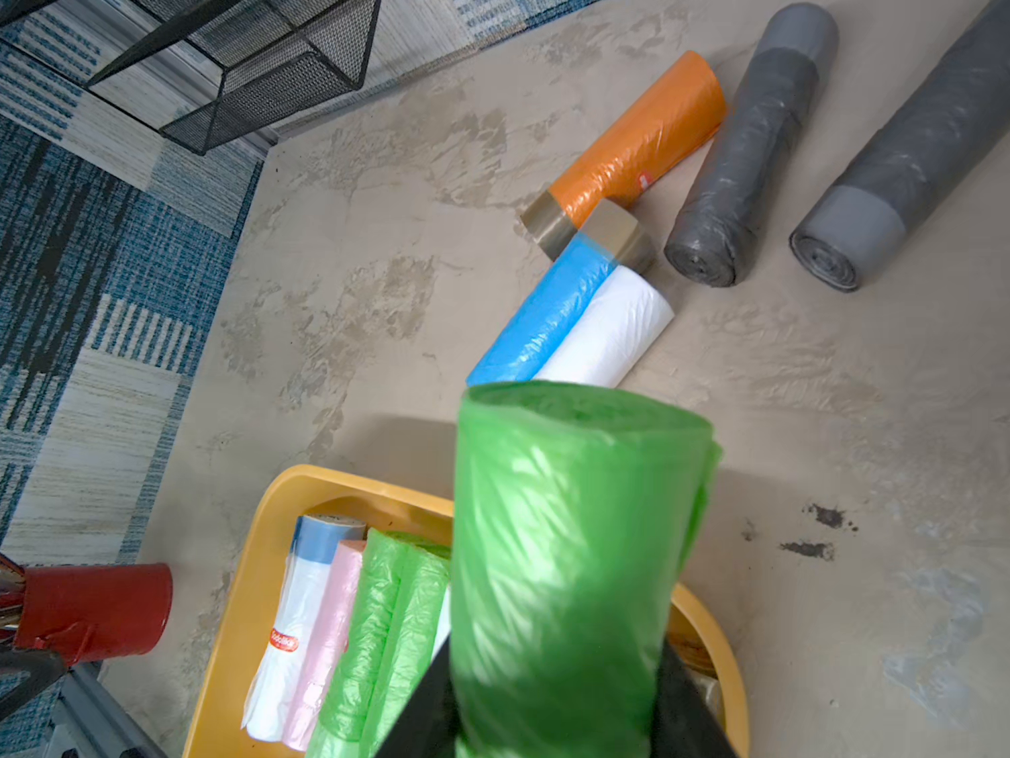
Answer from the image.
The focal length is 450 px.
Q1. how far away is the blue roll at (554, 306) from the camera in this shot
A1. 0.298 m

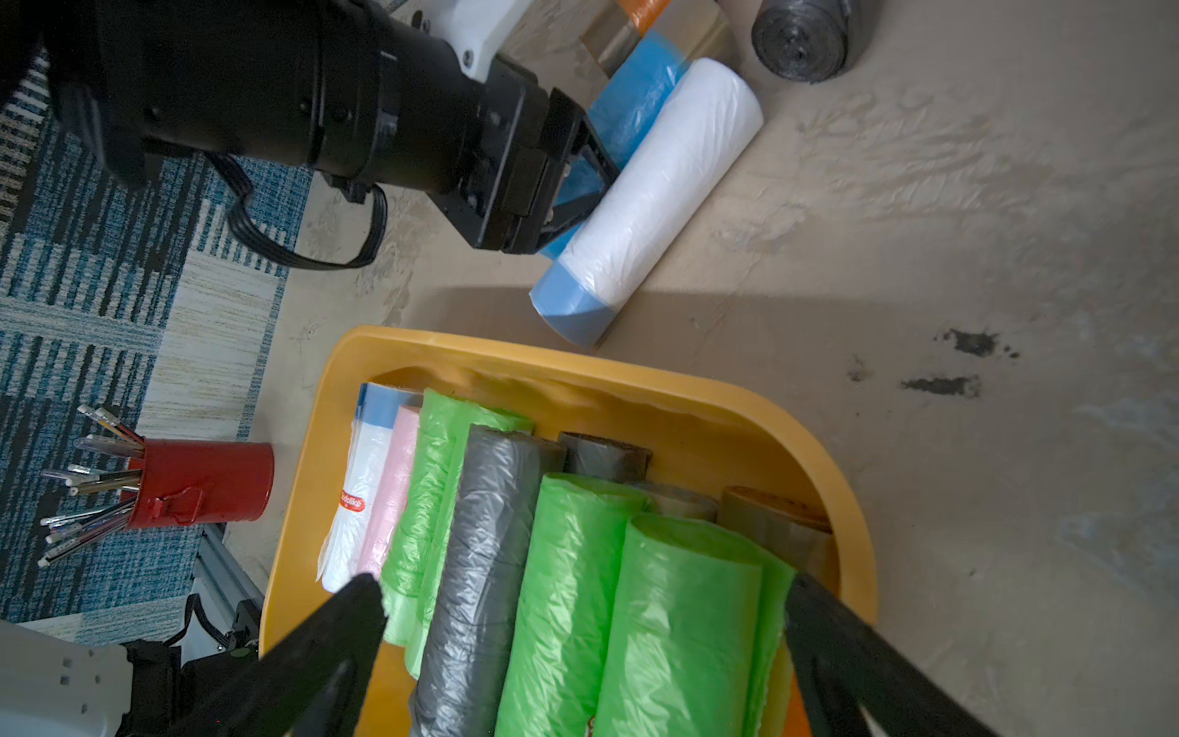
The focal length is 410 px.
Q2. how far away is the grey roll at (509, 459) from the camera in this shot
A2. 0.176 m

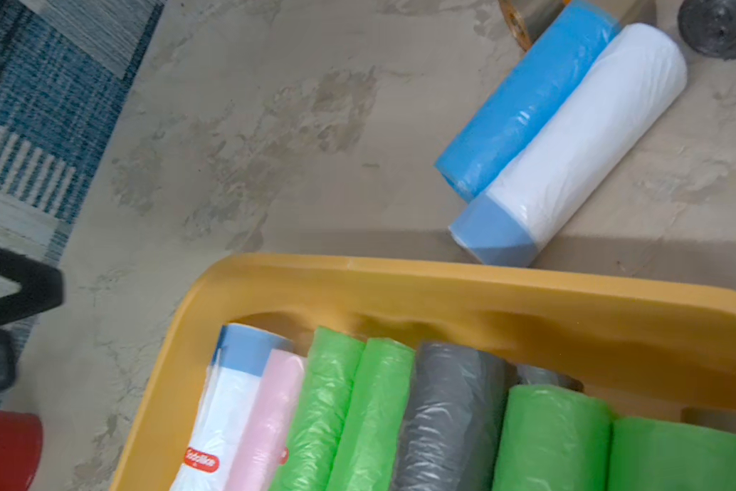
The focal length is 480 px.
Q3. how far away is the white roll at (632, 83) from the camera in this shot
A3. 0.256 m

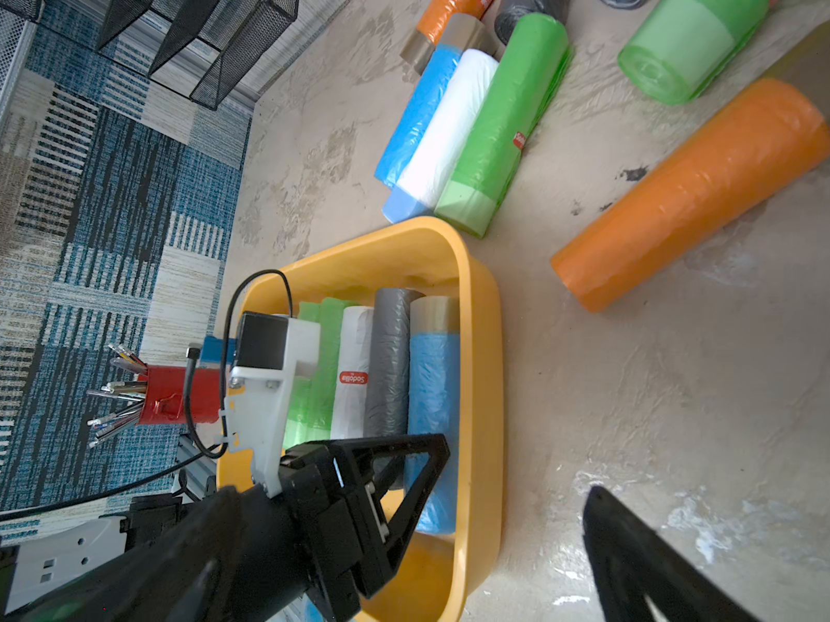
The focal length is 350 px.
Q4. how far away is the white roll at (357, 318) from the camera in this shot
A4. 0.323 m

